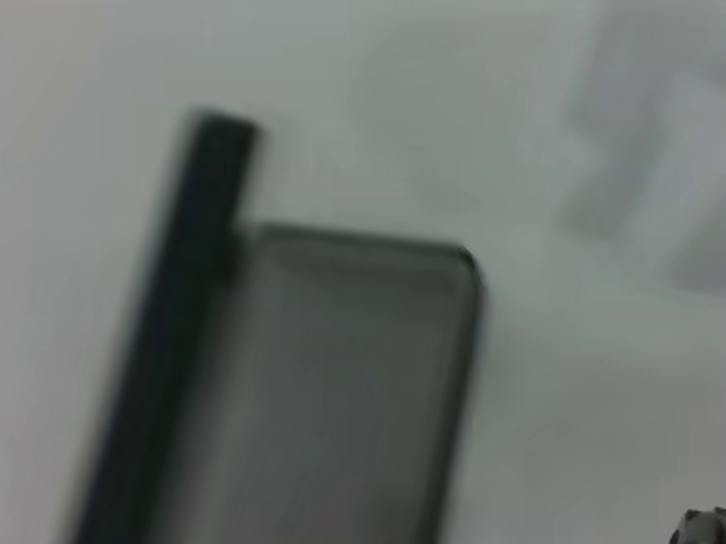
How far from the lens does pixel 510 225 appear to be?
307 mm

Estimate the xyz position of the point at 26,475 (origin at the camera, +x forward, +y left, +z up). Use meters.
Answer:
(0.312, 0.089, -0.054)

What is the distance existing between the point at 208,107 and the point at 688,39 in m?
0.134

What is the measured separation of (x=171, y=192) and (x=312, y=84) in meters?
0.051

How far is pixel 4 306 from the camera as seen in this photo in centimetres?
33.3

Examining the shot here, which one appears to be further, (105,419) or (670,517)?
(105,419)

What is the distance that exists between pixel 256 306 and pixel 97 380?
0.159 feet

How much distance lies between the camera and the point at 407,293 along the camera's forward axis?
0.979 feet

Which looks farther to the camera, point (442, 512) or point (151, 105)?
point (151, 105)

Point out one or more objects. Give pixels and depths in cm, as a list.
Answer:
- open case (312, 492): 29.0 cm

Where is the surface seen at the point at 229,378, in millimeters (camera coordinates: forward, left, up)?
(305, 35, -28)

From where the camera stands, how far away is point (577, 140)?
311mm

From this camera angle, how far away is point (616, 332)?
0.290 meters

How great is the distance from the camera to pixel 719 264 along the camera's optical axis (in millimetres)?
290

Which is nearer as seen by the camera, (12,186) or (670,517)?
(670,517)

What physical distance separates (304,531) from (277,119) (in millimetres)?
118

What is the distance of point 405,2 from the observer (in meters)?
0.340

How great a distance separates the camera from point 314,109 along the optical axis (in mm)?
333
